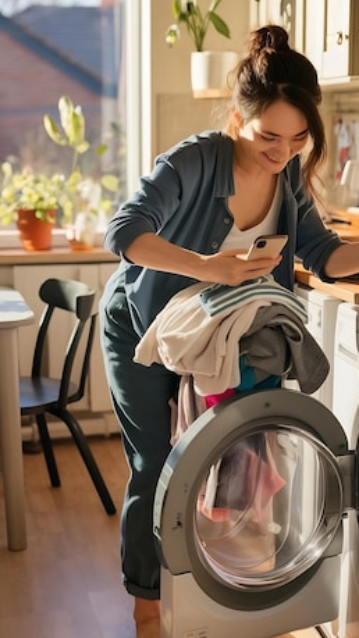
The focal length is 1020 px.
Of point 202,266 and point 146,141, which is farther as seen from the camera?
point 146,141

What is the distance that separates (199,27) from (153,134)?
0.45 m

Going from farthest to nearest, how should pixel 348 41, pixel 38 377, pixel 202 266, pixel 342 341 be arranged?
pixel 38 377 → pixel 348 41 → pixel 342 341 → pixel 202 266

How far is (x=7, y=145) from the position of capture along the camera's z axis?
4078 millimetres

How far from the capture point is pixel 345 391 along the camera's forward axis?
7.48 feet

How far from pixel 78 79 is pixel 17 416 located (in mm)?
1643

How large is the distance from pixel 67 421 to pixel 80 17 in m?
1.70

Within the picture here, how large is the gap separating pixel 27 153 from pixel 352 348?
2245 mm

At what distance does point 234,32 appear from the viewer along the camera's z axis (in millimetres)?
4049

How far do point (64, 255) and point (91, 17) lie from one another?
3.22 ft

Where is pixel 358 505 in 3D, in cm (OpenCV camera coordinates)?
(39, 40, 222)

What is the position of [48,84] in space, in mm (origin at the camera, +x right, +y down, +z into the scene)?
(-527, -943, 4080)

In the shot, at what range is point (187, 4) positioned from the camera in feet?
12.3

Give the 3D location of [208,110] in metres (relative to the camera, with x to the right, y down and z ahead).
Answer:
(0.11, -0.83, 4.06)

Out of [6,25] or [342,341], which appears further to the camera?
[6,25]

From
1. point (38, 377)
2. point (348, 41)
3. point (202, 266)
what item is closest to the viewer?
point (202, 266)

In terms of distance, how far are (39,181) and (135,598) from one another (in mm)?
1992

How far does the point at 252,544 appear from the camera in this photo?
2.16 meters

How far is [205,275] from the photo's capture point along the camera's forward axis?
1.92 meters

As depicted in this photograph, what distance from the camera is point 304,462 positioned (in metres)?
2.12

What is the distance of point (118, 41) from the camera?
13.5 ft

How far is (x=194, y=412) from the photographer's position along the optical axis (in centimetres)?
212
